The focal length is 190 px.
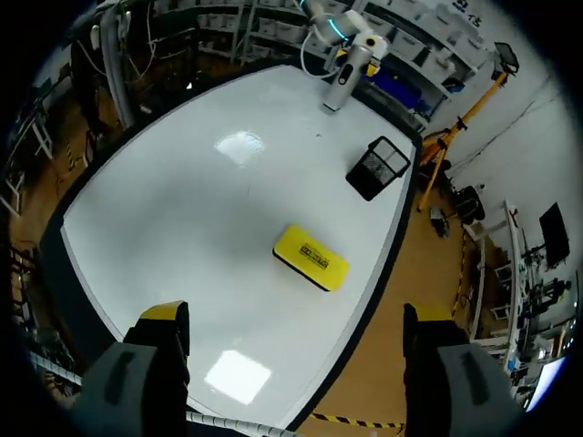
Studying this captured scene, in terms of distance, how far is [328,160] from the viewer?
0.386m

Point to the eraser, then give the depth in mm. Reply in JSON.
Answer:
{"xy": [312, 257], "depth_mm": 266}

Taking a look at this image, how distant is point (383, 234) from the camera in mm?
348

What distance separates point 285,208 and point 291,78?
0.503 m

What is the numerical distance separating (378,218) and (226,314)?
0.320m

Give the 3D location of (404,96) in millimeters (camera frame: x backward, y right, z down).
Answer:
(-1259, 989, -1159)

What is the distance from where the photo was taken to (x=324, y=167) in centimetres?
37.6

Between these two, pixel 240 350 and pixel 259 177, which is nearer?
pixel 240 350

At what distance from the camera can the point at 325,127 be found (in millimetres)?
434

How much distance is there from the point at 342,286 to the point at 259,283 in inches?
5.08

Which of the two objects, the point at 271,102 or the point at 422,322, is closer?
the point at 422,322

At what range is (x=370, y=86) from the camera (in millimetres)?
1522

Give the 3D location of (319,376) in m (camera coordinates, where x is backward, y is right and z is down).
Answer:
(-0.219, 0.034, 0.230)

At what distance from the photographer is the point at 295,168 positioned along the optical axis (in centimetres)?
35.5

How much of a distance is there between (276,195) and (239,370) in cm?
28.2

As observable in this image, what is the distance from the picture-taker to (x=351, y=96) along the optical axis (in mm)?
564

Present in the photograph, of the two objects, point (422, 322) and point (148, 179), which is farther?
point (148, 179)

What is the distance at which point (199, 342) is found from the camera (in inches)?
7.92
